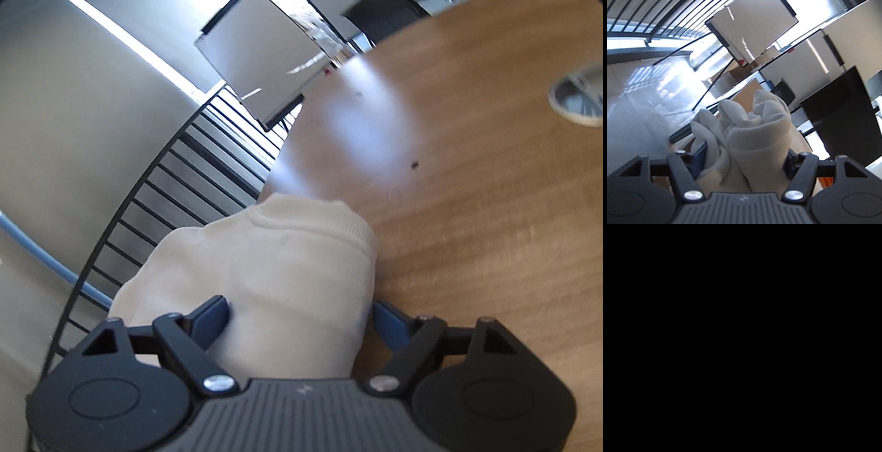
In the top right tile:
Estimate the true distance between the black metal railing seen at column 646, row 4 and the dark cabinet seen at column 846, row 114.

1.87 m

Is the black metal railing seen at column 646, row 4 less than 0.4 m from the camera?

No

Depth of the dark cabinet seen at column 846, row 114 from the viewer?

1.47 m

